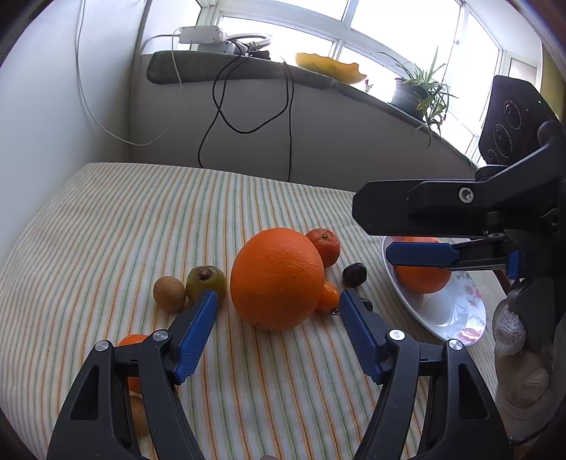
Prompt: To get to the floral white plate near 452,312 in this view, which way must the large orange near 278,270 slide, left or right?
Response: Right

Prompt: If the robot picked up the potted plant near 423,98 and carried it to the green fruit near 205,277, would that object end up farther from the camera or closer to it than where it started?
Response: Closer

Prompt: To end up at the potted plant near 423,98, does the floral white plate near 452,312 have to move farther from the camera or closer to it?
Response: Farther

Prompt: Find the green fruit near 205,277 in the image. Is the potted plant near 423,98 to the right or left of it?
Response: Right

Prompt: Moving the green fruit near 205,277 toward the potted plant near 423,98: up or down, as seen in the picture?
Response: Up

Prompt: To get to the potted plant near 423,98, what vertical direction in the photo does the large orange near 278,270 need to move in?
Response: Up

